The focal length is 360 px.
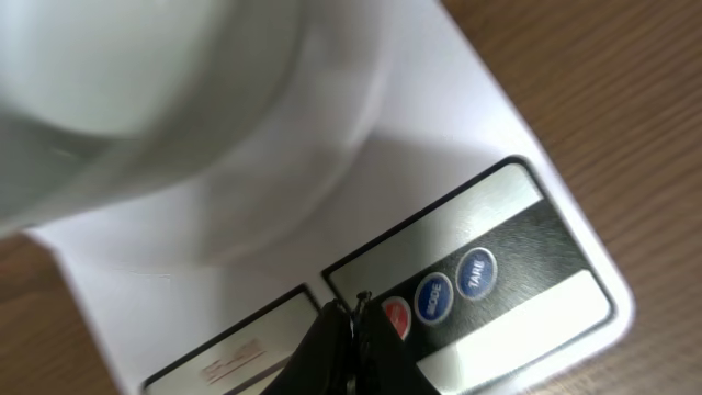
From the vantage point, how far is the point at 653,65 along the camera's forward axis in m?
0.11

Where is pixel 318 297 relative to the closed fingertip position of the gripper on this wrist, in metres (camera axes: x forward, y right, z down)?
(0.012, -0.010, -0.004)

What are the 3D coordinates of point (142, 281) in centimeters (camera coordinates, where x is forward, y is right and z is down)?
(11.3, -6.8, 2.7)

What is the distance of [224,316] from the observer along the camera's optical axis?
0.361ft

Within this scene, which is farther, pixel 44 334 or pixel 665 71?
pixel 44 334

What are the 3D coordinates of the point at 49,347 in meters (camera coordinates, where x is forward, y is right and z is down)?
(0.145, -0.125, 0.061)

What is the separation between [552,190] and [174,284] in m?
0.12

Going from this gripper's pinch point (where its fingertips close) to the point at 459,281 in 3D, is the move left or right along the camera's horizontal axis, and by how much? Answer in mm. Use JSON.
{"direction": "right", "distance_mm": 31}

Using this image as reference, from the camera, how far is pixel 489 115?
0.10 metres

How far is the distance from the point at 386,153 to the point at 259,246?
46 millimetres

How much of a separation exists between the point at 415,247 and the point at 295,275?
3.7 cm

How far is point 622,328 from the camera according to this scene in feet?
0.33

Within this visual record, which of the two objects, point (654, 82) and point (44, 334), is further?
point (44, 334)

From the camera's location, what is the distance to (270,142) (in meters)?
0.10

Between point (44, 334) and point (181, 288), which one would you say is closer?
point (181, 288)

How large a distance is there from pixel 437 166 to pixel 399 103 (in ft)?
0.07

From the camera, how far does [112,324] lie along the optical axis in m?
0.12

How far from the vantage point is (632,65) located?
4.54 inches

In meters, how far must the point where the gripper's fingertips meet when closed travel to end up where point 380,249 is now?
0.02

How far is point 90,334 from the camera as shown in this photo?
142 mm

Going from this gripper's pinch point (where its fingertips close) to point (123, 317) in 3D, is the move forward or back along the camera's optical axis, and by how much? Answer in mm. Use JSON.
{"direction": "forward", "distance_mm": 19}

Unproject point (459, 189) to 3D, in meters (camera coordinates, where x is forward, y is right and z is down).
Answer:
(0.101, 0.030, -0.002)

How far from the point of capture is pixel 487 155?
0.10m

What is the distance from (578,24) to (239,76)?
0.366 ft

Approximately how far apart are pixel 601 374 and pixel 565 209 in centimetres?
5.9
